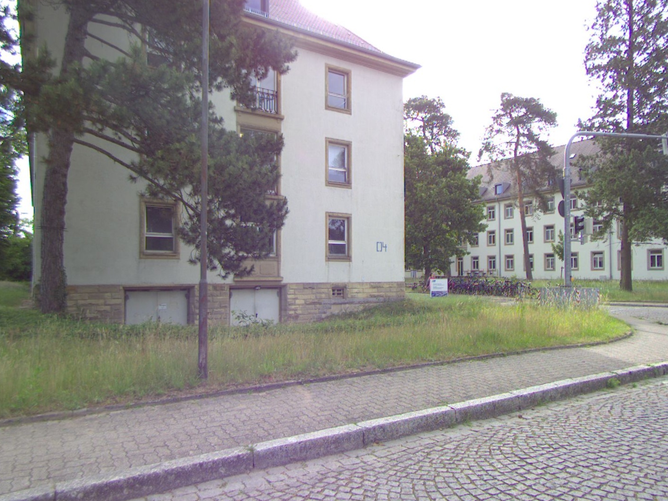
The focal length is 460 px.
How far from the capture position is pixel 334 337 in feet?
28.5

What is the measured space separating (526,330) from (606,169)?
23.1 meters

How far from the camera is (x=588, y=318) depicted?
36.9ft

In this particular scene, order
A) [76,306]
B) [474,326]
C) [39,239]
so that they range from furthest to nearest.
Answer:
[76,306] → [39,239] → [474,326]

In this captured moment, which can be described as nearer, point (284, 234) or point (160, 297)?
point (160, 297)

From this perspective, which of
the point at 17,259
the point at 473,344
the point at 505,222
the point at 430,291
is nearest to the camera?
the point at 473,344

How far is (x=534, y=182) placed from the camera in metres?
53.4

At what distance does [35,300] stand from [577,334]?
16.3 meters

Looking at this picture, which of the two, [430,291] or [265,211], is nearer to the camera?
[265,211]

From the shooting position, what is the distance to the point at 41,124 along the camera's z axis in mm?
7701

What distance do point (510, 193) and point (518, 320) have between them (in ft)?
156

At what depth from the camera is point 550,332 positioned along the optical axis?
9.74m

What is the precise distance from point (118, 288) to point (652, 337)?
16390mm

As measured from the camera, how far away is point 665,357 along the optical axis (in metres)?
8.18

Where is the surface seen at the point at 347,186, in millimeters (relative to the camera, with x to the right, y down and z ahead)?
(639, -2999, 22880)

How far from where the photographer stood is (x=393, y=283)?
954 inches

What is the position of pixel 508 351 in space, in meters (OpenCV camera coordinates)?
(3.03, 1.68, 8.19)

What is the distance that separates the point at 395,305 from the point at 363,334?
1398 centimetres

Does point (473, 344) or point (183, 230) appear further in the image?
point (183, 230)

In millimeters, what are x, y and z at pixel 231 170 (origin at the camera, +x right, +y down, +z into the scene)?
(-2010, -1506, 9012)

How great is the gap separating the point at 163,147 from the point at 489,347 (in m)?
7.40

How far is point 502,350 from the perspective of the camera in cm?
817

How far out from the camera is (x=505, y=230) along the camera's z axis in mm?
66549
